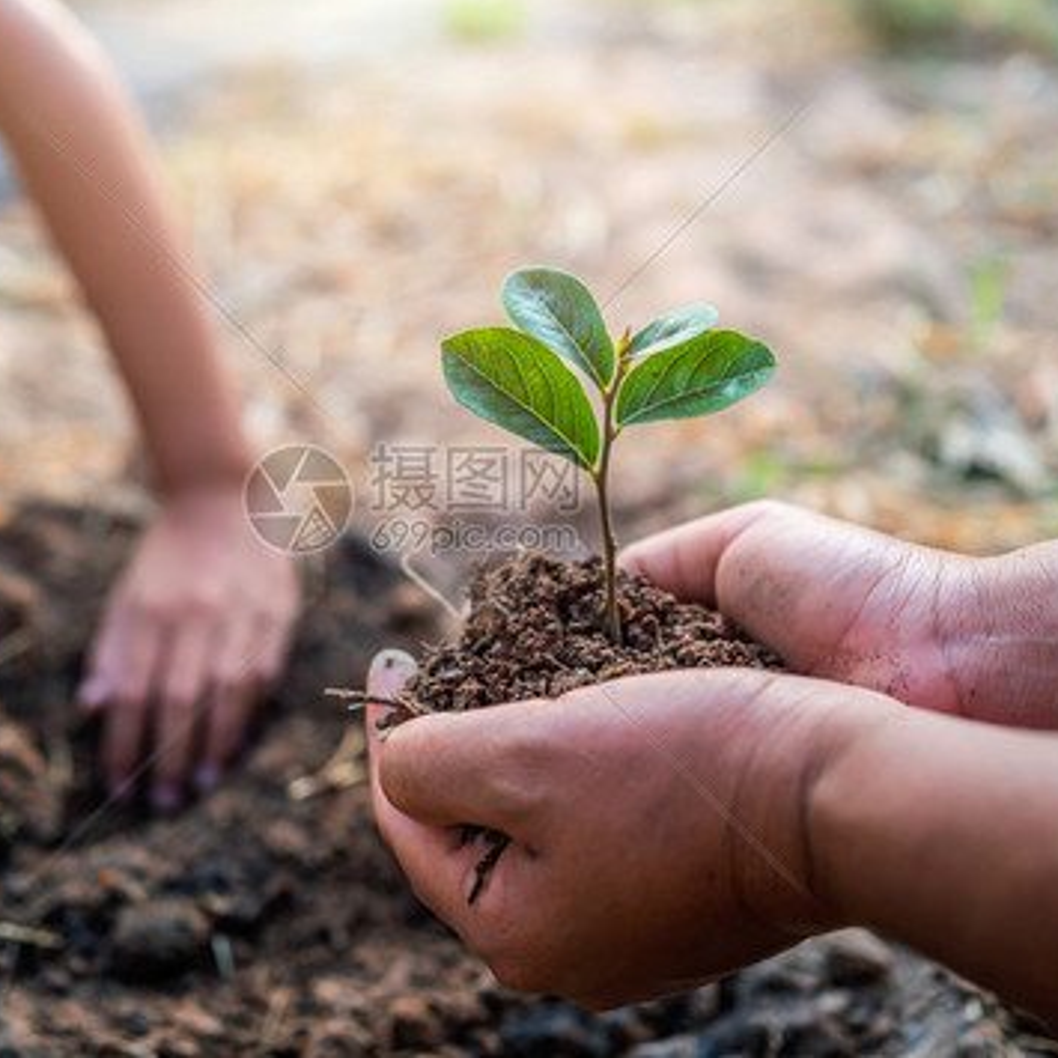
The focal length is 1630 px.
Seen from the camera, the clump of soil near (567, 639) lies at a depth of 49.5 cm.
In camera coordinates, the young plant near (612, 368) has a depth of 47.3 cm.
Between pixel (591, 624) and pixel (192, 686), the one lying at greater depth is pixel (192, 686).
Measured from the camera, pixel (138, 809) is 67.1 cm away.
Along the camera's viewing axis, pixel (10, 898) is 59.9 cm out.
